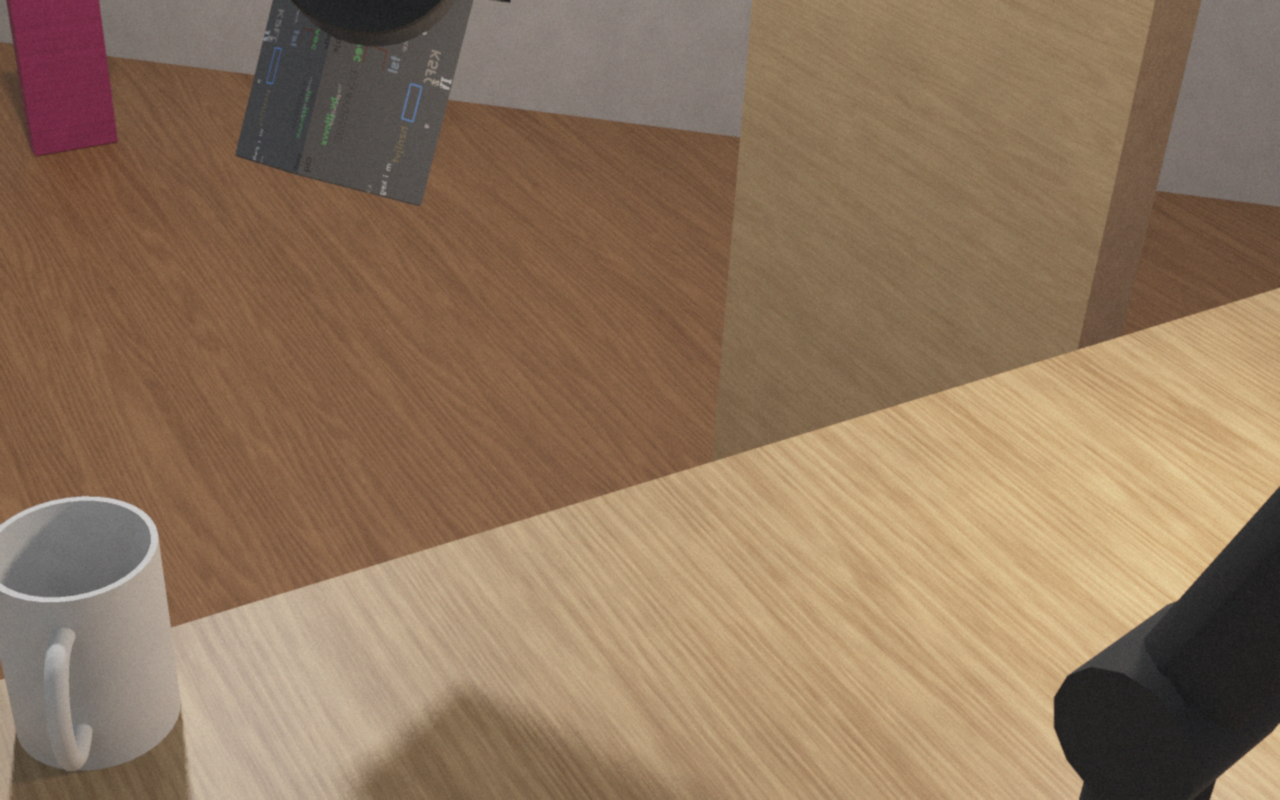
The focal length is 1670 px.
Work out whether point x=1241, y=384 or the mug near x=86, y=633 is the more distant one. Reply in plain English.
Comparing the mug near x=86, y=633 and point x=1241, y=384, the more distant object is point x=1241, y=384.
Work out how far the mug near x=86, y=633 is from point x=191, y=3. Reply in plain English.
The 3D distance between the mug near x=86, y=633 and point x=191, y=3 comes to 329cm.
I want to know how far point x=957, y=336 is from the camera. Reply in plain English.
Point x=957, y=336 is at a depth of 193cm.
distance camera point x=1161, y=584
Reply in plain English.
The z-distance from the camera to point x=1161, y=584 is 92cm.
Quick check: how far is point x=774, y=178 from point x=305, y=101? Reply in plain English.
Measured point to point, point x=774, y=178 and point x=305, y=101 are 145cm apart.
